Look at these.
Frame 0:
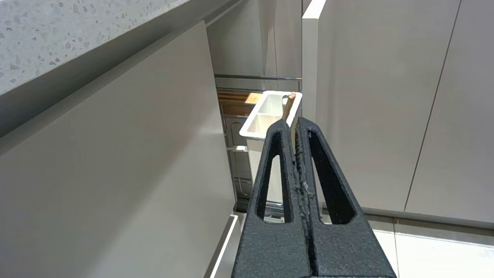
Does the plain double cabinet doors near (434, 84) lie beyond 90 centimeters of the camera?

No.

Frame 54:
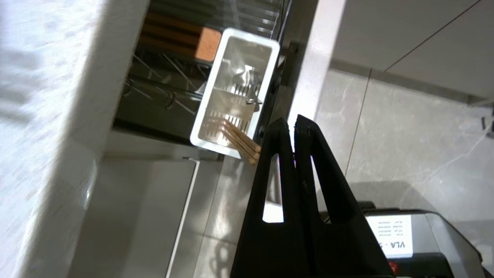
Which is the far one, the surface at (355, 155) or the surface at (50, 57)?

The surface at (355, 155).

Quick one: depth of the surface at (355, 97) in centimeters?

98 centimeters.

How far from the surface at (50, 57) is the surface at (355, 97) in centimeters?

93 centimeters.

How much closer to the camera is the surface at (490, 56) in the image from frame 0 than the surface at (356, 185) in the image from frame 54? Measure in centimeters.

36 centimeters.

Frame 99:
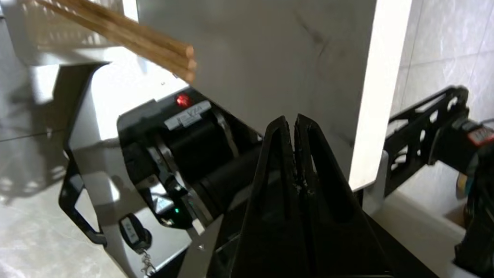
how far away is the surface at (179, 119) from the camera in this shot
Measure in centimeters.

67 centimeters.

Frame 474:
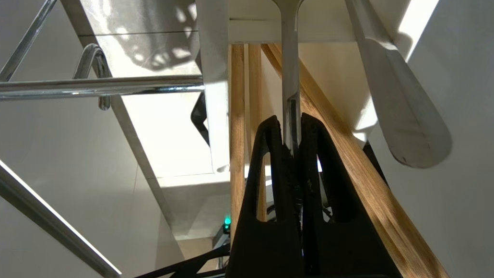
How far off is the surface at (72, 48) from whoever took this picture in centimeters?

70 centimeters.

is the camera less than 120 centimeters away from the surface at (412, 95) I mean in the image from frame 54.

Yes.

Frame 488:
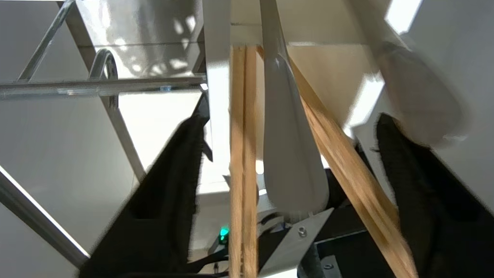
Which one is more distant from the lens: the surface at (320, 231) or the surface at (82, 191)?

The surface at (82, 191).

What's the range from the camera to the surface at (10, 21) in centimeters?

50 centimeters.

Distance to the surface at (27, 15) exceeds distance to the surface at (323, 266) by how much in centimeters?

19 centimeters.

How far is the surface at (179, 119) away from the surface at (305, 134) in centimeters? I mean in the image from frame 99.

57 centimeters.

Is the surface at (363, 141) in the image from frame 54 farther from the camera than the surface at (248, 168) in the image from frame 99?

Yes.

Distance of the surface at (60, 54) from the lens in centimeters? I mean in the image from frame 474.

64 centimeters.

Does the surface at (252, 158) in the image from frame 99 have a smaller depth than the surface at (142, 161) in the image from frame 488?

Yes.

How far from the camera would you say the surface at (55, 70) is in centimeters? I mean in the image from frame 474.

61 centimeters.

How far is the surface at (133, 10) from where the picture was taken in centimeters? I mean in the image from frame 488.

73 centimeters.

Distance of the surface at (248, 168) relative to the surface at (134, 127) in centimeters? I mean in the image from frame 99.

27 centimeters.

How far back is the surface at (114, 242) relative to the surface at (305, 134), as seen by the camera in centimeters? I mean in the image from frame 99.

60 centimeters.

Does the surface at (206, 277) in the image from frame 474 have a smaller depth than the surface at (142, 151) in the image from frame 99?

Yes.

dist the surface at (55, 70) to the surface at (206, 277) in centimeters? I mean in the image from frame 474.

50 centimeters.

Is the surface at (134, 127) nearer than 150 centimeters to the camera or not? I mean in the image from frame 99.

Yes.

